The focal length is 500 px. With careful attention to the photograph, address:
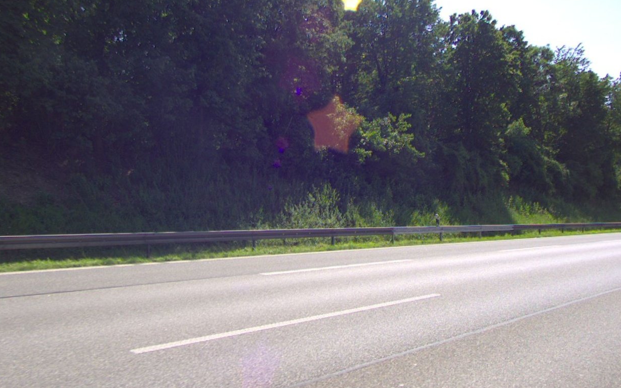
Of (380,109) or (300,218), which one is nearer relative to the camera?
(300,218)

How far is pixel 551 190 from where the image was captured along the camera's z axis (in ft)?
172

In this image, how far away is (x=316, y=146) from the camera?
28.4 metres

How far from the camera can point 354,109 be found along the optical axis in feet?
102

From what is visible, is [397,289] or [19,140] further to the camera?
[19,140]

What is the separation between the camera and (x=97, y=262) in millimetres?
12410

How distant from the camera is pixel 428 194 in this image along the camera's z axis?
33874 mm

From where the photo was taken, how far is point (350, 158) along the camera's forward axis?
3232cm

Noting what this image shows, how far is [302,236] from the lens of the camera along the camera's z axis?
875 inches

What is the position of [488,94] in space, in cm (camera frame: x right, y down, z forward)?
(1537, -828, 4595)

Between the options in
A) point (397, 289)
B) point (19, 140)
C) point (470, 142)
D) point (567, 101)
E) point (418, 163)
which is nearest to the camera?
point (397, 289)

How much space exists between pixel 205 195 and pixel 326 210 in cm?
691

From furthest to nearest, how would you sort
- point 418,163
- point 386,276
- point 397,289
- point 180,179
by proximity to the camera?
1. point 418,163
2. point 180,179
3. point 386,276
4. point 397,289

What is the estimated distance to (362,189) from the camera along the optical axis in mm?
30872

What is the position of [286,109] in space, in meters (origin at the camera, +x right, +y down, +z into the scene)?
(-1.49, -4.77, 29.73)

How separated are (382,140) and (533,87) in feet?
119

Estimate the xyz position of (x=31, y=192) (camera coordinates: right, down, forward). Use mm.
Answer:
(-9813, -64, 16784)

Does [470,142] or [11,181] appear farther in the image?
[470,142]

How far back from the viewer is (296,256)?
15.4 metres

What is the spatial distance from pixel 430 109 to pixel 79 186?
30.4m

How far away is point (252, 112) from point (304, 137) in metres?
3.65

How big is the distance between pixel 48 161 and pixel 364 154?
16720 millimetres

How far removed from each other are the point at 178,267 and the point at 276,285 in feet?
11.8
